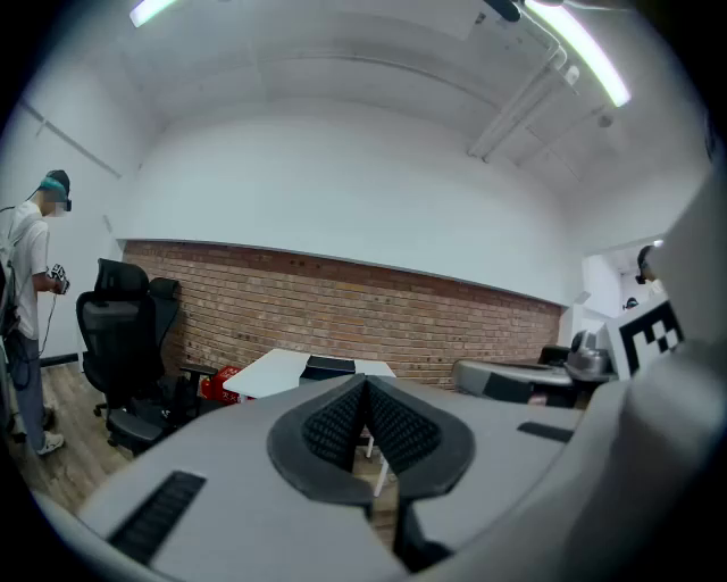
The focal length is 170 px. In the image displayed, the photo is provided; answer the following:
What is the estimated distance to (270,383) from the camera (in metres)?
0.622

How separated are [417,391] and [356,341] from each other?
1.139m

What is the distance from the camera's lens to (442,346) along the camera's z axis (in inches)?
50.00

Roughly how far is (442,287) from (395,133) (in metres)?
1.480

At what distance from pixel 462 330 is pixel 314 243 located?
4.416 feet

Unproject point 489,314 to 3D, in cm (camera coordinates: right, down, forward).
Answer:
(116.3, 22.0, 137.4)

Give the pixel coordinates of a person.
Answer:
[26,307]

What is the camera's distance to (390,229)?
1.144 m

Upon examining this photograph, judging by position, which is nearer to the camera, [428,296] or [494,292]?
[428,296]

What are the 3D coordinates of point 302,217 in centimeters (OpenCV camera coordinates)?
(-40.7, -49.0, 106.6)

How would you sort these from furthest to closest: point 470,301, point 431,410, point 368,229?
1. point 470,301
2. point 368,229
3. point 431,410

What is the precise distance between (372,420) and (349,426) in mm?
18

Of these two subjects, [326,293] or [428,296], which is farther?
[428,296]

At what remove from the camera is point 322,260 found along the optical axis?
119.9 cm

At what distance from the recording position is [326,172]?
1119 millimetres

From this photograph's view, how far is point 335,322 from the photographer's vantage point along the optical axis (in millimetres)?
1172

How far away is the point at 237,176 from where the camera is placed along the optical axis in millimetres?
1021

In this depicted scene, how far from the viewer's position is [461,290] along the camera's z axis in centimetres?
134.4

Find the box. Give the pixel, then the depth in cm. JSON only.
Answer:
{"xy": [328, 365], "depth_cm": 79.9}

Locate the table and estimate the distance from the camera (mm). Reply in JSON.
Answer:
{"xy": [266, 372], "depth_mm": 711}
